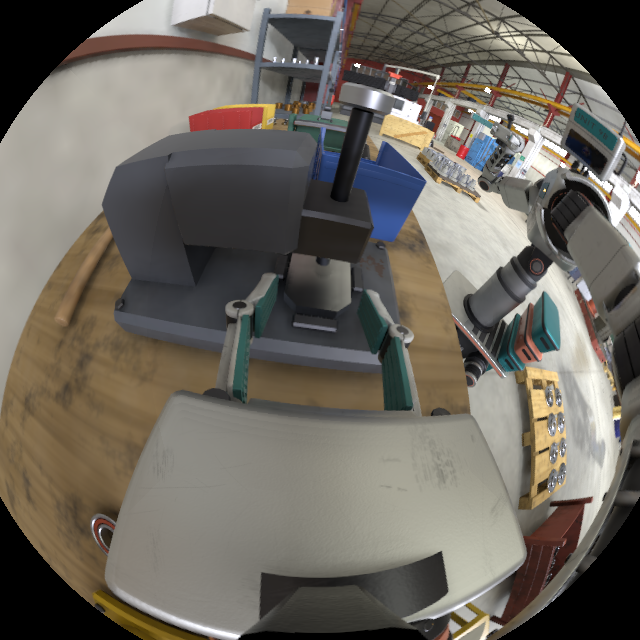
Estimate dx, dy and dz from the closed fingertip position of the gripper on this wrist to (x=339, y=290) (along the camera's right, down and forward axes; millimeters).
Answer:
(18, -14, 29)

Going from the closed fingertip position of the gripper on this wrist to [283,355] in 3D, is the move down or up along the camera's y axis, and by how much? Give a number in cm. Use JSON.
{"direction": "down", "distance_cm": 4.3}

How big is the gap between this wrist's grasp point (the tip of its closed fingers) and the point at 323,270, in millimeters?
52

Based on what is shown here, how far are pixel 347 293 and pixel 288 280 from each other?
5.5 cm

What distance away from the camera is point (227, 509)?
2.7cm

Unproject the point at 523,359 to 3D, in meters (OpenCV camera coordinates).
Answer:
(0.749, 0.145, 0.556)

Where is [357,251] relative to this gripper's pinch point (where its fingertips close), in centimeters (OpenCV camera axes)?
(2.7, -3.7, -1.9)

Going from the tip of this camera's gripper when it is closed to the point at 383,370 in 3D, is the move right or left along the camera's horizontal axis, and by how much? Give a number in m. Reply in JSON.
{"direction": "right", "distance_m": 0.039}

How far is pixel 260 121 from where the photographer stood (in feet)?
1.804

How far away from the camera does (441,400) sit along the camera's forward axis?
0.705 feet

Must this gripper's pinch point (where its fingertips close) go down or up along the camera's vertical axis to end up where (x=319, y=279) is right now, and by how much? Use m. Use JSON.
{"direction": "up", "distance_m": 0.025}

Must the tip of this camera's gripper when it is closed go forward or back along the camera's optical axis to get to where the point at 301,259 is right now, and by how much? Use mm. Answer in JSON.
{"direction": "forward", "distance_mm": 41}

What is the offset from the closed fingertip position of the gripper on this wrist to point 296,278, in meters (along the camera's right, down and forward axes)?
(-0.021, -0.025, 0.027)

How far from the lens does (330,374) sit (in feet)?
0.697

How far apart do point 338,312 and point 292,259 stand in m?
0.071

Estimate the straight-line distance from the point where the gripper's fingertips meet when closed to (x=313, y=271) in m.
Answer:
0.049

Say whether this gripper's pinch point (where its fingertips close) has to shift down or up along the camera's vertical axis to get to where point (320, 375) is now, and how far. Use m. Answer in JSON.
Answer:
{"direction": "down", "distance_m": 0.067}

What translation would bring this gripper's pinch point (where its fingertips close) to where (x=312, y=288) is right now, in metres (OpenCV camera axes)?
(-0.006, -0.015, 0.024)

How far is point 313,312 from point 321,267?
0.050m

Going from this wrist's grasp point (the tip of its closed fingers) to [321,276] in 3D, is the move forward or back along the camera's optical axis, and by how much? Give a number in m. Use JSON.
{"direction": "forward", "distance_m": 0.034}
